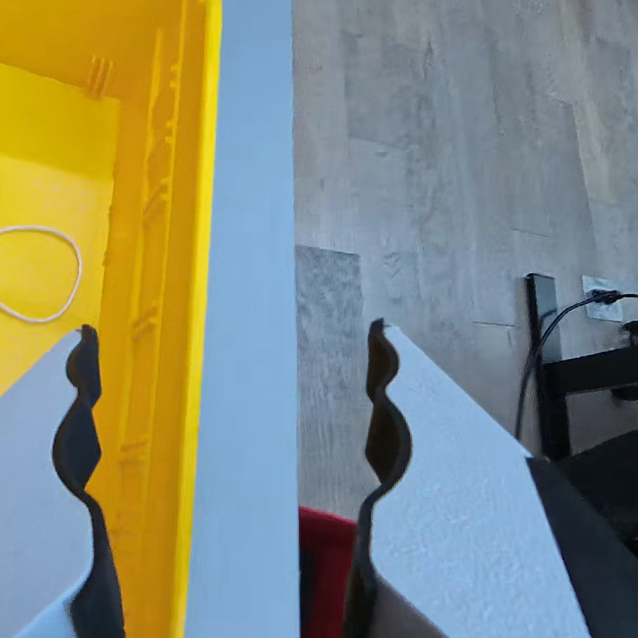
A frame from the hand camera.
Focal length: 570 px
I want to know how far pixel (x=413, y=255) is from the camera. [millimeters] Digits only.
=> 1421
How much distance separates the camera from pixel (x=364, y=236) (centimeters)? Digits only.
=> 135.7
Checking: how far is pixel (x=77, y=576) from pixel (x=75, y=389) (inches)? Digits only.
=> 1.7
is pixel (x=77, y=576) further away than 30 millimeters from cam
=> Yes.
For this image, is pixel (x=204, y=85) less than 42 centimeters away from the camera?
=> Yes.
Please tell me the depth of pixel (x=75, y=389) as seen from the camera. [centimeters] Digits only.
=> 10.0
